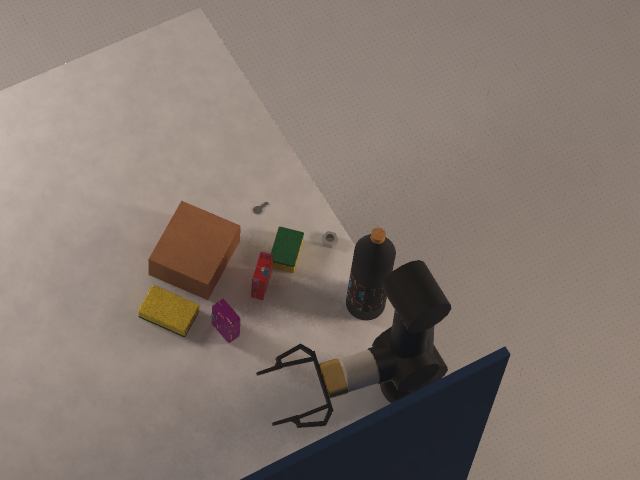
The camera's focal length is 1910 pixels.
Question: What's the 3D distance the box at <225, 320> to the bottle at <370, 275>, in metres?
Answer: around 0.33 m

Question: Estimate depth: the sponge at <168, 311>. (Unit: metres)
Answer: around 4.15 m

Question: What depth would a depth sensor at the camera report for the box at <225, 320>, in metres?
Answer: around 4.08 m

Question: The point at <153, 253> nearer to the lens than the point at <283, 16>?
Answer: yes

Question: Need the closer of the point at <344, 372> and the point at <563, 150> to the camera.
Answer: the point at <344, 372>

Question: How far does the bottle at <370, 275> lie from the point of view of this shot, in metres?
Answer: around 4.02 m

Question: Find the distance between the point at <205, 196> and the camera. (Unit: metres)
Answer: around 4.33 m

